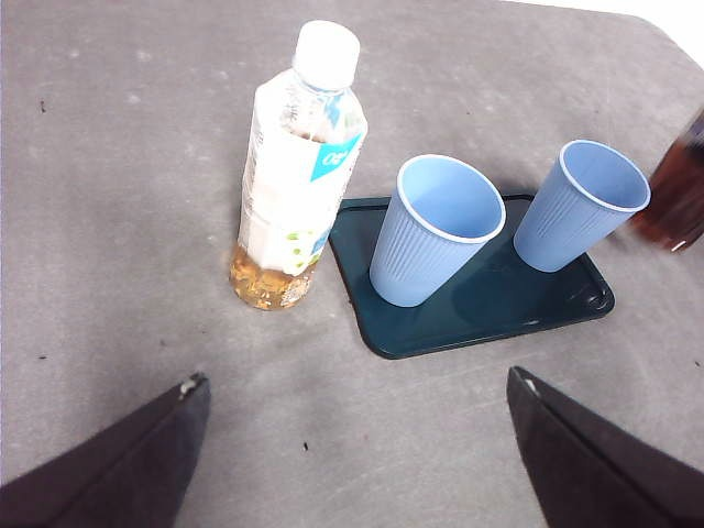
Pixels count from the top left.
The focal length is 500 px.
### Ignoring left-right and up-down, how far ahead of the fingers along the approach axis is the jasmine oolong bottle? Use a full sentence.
Only counting the approach direction, the jasmine oolong bottle is forward of the fingertip plane by 16.2 centimetres.

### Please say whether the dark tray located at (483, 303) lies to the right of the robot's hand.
yes

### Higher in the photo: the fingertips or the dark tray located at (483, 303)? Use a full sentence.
The dark tray located at (483, 303) is higher in the photo.

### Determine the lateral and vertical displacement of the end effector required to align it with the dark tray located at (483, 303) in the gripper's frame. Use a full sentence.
The sideways and vertical offset from the gripper's axis to the dark tray located at (483, 303) is 10.8 centimetres to the right and 11.6 centimetres down.

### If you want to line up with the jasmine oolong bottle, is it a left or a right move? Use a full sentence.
To line up with the jasmine oolong bottle, the gripper must shift left.

